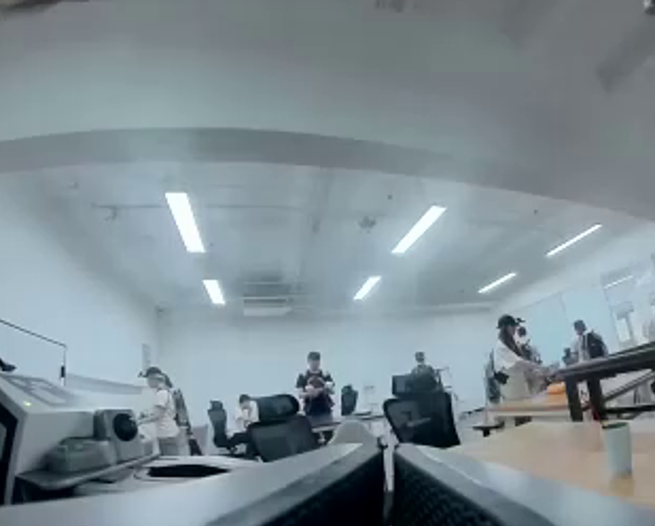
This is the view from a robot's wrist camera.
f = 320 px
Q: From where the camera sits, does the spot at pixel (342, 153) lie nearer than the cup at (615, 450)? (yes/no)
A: No.
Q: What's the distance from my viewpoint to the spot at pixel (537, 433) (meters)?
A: It's roughly 1.140 m from the lens.
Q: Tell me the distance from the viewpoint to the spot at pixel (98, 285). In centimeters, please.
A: The spot at pixel (98, 285) sits about 457.1 cm away.
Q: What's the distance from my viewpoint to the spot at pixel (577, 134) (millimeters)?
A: Roughly 2043 mm.
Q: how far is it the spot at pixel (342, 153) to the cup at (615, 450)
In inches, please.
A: About 62.6 in, straight-line.
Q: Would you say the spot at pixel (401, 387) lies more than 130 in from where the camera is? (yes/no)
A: No.
